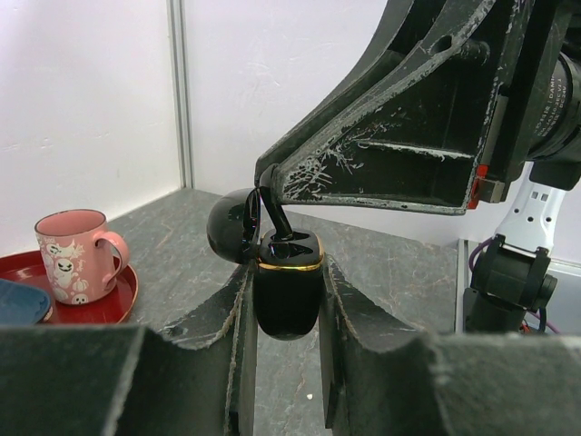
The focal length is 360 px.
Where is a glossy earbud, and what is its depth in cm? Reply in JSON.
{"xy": [232, 226], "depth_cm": 12.8}
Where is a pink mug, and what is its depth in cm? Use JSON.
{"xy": [75, 240], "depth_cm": 46.7}
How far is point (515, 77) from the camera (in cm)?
14.1
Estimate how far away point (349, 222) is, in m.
0.851
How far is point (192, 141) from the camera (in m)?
0.967
